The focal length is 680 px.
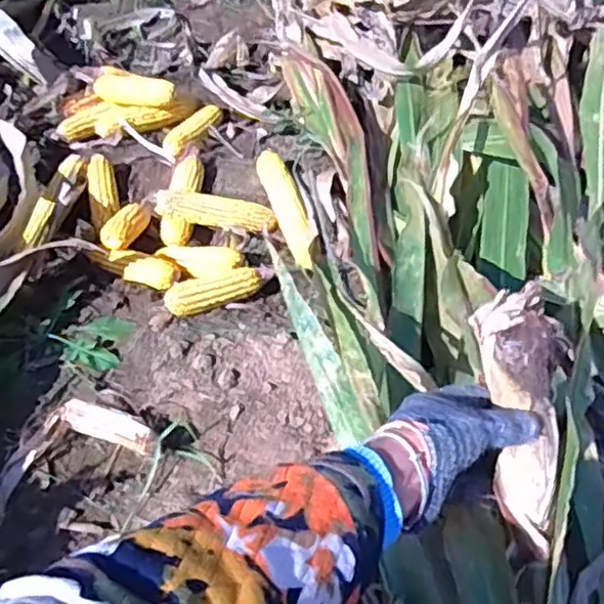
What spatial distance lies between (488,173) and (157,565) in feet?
3.462

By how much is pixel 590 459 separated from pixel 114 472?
1.956 feet

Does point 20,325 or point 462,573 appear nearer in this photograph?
point 462,573

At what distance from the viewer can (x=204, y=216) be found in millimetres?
1170

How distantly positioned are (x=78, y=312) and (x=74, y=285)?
0.201 feet

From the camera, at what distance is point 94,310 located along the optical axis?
1.051 m

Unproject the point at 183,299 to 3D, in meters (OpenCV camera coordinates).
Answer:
(-0.179, -0.004, 1.029)

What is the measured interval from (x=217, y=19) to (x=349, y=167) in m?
0.751

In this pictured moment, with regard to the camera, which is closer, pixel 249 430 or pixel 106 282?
pixel 249 430

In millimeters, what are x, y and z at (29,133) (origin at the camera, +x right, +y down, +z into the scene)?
(-532, -328, 1321)

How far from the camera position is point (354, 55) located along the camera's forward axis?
1.373 meters

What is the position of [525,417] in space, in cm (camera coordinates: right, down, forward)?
(16.1, 8.3, 49.7)

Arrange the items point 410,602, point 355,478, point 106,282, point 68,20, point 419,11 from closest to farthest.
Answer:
1. point 355,478
2. point 410,602
3. point 106,282
4. point 419,11
5. point 68,20

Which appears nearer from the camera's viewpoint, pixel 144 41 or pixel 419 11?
pixel 419 11

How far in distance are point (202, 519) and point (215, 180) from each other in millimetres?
991

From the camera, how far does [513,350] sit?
518mm

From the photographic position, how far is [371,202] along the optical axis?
3.633 feet

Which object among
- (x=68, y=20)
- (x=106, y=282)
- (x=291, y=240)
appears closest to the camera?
(x=106, y=282)

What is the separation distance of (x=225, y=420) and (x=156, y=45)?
42.40 inches

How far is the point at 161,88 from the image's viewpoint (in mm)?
1377

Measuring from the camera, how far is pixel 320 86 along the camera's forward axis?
1.359 metres

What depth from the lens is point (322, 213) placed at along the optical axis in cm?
121.3

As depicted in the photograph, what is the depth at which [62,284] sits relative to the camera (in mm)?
1088
